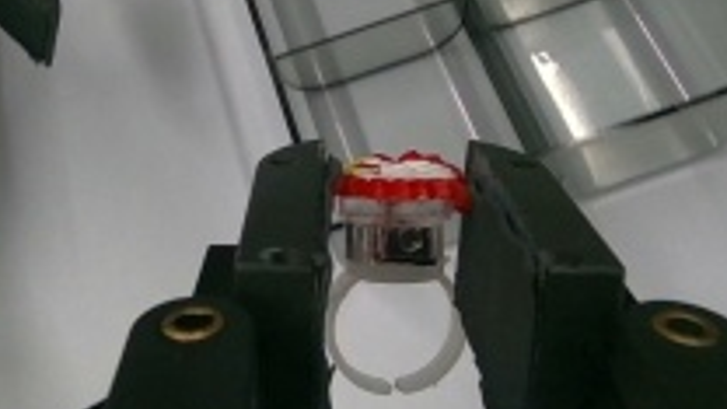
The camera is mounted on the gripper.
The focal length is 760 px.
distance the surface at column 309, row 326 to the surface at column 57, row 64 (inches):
8
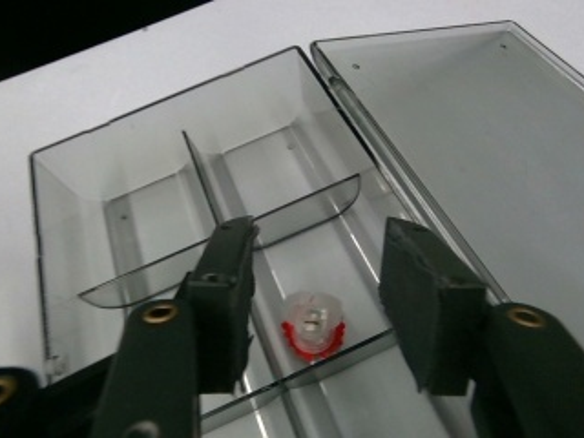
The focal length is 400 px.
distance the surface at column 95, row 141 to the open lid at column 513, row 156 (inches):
7
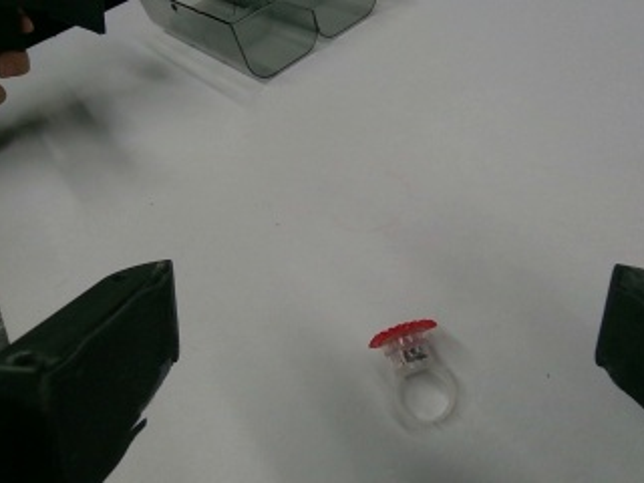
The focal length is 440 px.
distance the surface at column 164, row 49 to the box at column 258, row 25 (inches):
6
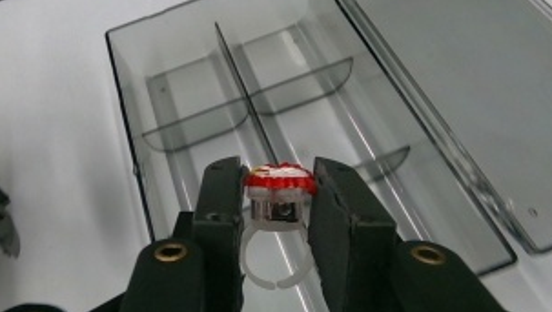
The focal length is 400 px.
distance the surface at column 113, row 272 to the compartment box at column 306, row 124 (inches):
5
